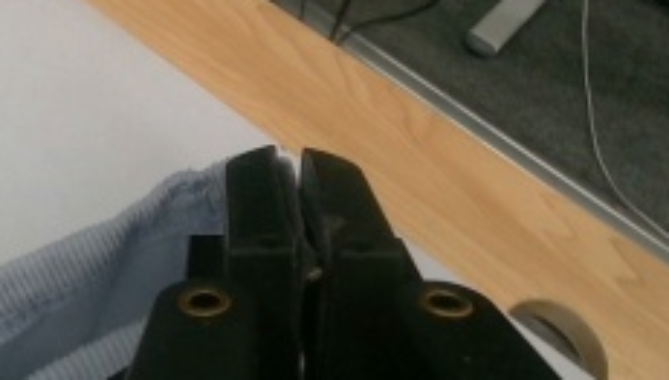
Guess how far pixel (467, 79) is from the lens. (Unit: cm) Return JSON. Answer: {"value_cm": 136.2}
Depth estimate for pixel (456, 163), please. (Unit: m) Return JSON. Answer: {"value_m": 0.361}
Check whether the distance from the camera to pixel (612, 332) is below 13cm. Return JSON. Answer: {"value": false}
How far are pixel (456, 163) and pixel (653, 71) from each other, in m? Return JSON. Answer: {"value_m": 1.356}
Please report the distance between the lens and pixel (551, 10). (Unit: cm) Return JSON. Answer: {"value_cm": 156.2}
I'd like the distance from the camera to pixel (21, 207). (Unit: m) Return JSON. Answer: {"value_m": 0.251}
